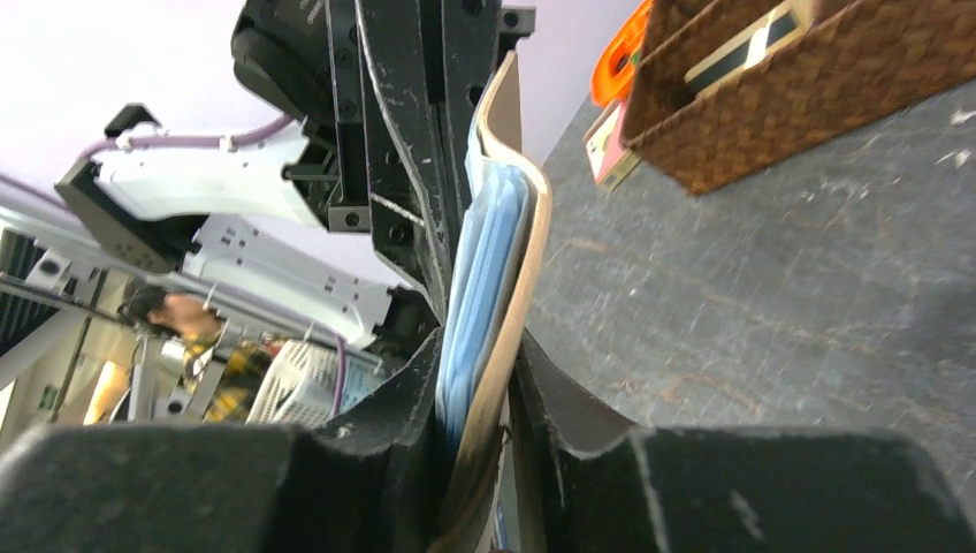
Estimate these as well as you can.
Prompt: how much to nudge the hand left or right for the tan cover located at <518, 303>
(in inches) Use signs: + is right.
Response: 0.3

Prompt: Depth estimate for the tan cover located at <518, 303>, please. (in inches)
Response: 3.8

